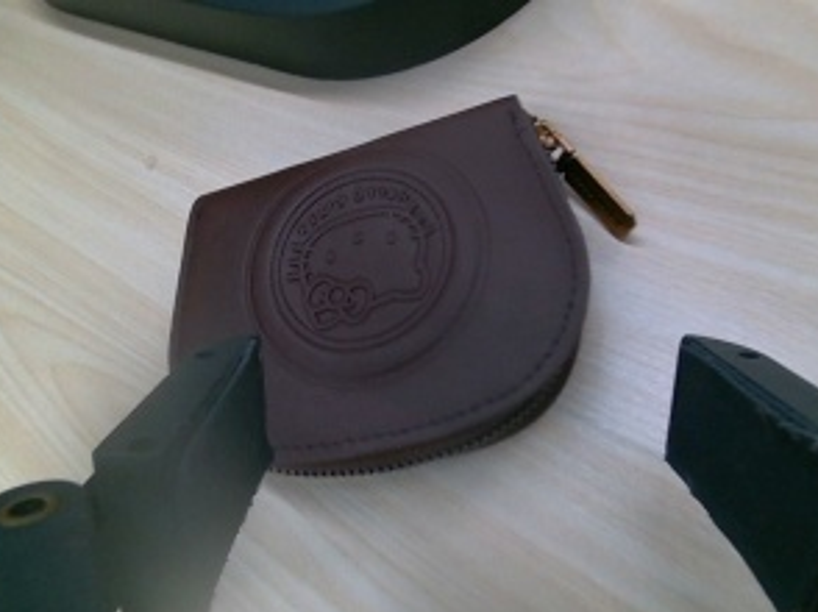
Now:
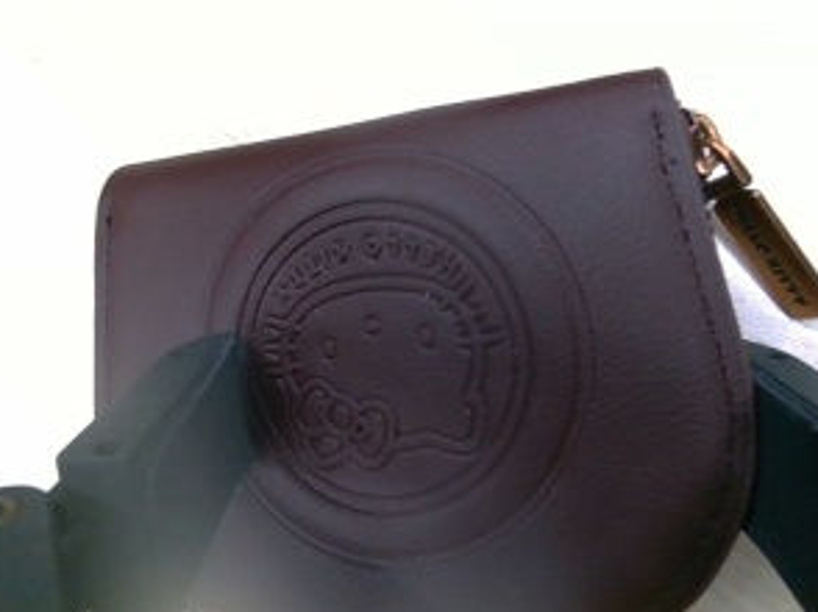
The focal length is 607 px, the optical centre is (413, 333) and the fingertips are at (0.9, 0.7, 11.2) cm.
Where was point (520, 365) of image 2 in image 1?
[447, 243]
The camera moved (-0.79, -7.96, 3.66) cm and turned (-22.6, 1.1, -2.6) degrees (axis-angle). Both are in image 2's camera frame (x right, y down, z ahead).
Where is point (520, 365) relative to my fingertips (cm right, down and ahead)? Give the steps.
In image 1: (447, 243)
Lens distortion: small
With the camera's turn undone = (447, 243) rotated by (22.6, -1.1, 2.6) degrees = (450, -30)
Parallax in y = -30 - 365 = -395 px
Pixels from centre = -30 - 333 = -363 px
Depth = (focal length * move down - pixels from centre * move ahead) / parallax = (607 * (-7.96) - (-363) * 3.66) / (-395) = (-4831.72 - (-1328.58)) / (-395) = -3503.14 / (-395) = 8.9 cm
Right of the camera = (x - centre x) * depth / focal length = (520 - 413) * 8.9 / 607 = 1.6 cm
Down from the camera = (y - centre y) * depth / focal length = (365 - 333) * 8.9 / 607 = 0.5 cm
From the fingertips = (right, down, depth) - fingertips = (1.6, 0.5, 8.9) - (0.9, 0.7, 11.2) = (0.7, -0.2, -2.3) cm
Between the fingers? yes
